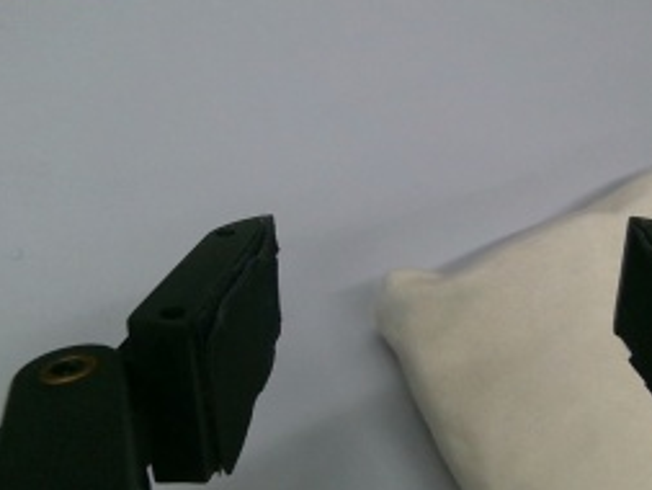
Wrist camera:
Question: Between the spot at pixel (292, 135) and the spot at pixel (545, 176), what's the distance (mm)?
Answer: 91 mm

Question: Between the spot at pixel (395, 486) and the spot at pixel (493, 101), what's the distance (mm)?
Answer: 147 mm

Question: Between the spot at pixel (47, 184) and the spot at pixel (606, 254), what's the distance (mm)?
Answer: 174 mm

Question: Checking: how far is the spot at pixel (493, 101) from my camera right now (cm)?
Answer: 21.2 cm

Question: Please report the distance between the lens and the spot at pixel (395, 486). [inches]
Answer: 5.3 in

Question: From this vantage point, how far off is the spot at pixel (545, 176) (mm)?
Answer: 194 mm

